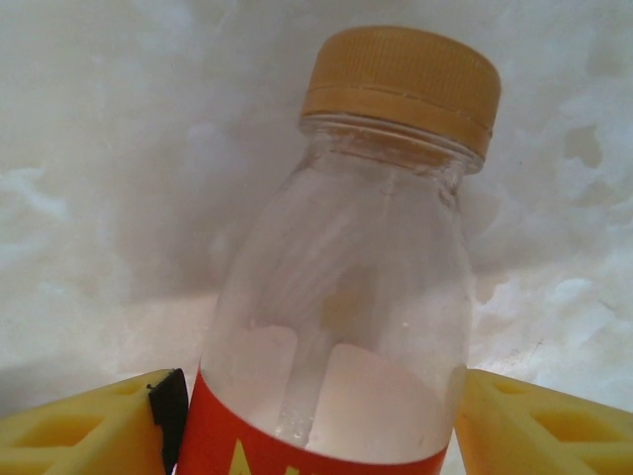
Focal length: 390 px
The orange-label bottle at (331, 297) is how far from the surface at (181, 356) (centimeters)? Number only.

7.4

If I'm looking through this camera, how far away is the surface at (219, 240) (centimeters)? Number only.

11.3

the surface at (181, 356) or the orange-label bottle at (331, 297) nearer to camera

orange-label bottle at (331, 297)

